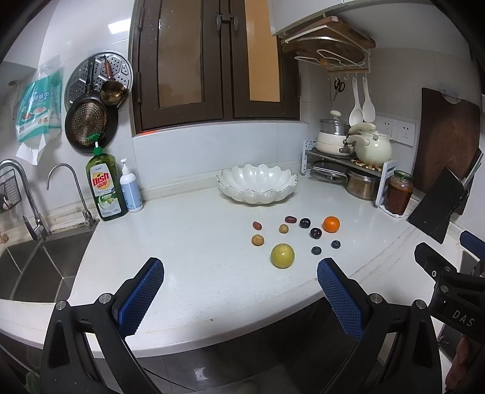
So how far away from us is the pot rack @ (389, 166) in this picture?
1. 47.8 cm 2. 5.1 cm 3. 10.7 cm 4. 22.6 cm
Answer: 1
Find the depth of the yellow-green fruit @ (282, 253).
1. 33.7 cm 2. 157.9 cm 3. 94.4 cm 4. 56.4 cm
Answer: 1
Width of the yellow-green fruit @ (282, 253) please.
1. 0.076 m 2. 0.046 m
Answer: 2
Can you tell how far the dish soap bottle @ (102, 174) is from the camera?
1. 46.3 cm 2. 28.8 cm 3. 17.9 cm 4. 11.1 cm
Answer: 1
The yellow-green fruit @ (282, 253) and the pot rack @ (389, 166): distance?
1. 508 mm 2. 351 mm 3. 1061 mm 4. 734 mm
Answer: 1
